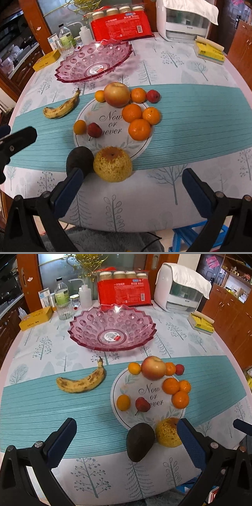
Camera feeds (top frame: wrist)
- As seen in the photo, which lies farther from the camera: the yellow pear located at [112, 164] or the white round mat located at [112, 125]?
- My answer is the white round mat.
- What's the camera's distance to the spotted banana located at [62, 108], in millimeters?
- 285 mm, roughly.
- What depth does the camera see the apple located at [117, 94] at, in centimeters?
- About 25.2 cm.
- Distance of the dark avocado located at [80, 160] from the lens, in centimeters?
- It's about 20.5 cm away.
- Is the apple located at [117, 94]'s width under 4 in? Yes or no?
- Yes
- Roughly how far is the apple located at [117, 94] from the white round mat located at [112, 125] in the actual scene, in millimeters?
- Roughly 73 mm.
